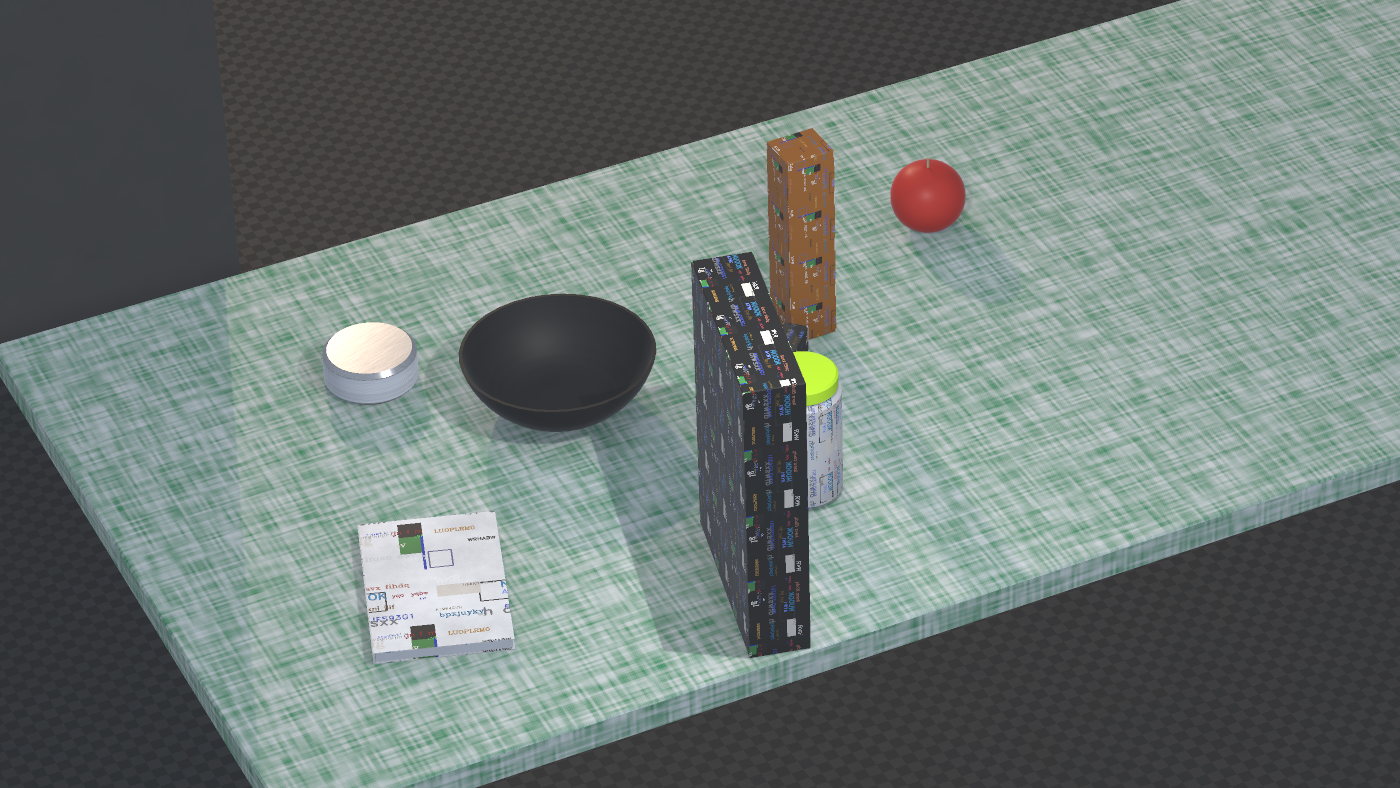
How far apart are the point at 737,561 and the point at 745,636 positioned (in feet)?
0.218

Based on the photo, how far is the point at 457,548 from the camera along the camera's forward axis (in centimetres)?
425.4

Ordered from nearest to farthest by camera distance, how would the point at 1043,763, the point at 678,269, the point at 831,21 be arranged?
the point at 678,269
the point at 1043,763
the point at 831,21

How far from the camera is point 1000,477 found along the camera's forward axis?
433.2 centimetres

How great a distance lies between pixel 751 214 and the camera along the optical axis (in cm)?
465.9

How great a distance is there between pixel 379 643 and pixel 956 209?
772mm

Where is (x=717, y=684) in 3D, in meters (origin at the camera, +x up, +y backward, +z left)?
(-0.241, -4.127, -0.015)

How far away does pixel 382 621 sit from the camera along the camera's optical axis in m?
4.179

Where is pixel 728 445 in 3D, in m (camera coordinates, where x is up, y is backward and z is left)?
(-0.042, -4.084, -0.023)

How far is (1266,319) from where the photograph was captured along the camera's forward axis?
4.506 meters

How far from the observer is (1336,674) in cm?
522.3

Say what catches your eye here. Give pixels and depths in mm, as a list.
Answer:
- box (752, 453): 4017 mm
- can (370, 363): 4430 mm

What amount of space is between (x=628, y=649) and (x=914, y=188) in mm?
643

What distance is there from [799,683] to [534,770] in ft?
1.001

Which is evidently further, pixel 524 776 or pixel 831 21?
pixel 831 21

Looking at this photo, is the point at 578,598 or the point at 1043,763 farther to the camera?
the point at 1043,763

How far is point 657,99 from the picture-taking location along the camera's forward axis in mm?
6123

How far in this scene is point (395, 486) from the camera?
14.254ft
